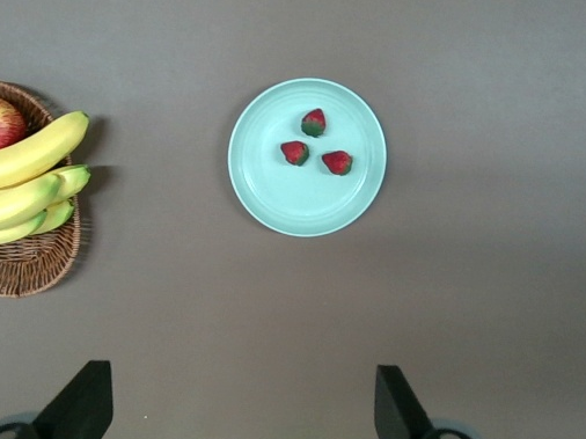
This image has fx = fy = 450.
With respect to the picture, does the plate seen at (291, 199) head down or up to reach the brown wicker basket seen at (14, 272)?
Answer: down
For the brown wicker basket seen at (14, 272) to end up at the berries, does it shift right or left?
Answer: right
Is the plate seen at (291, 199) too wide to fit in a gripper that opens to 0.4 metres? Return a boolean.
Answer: false
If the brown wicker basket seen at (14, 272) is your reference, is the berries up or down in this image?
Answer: up
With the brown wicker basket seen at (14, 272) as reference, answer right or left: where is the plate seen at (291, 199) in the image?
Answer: right
